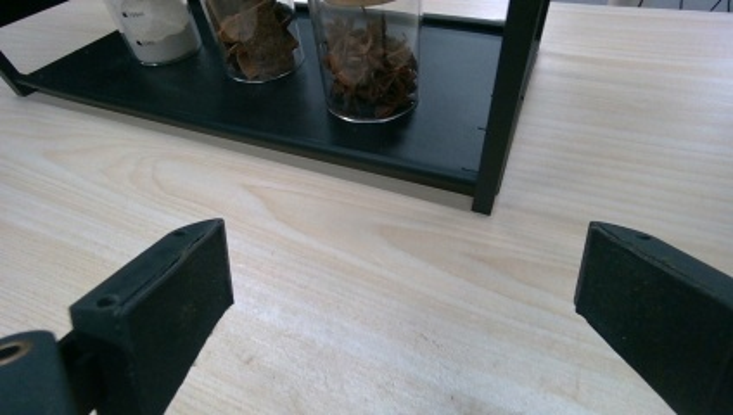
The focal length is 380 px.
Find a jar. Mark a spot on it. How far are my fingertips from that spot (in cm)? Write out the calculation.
Where the fingertips would meet: pixel (395, 229), depth ≈ 11.2 cm
Jar: pixel (365, 30), depth ≈ 20.0 cm
Ahead = object depth - fingertip depth = 20.0 - 11.2 = 8.8 cm
Right of the fingertips ≈ -0.9 cm
Down from the fingertips ≈ -10.1 cm
Straight-line distance = √(ahead² + right² + down²) = √(8.8² + (-0.9)² + (-10.1)²) = 13.4 cm
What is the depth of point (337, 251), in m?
0.184
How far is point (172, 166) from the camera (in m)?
0.238
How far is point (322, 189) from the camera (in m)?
0.214
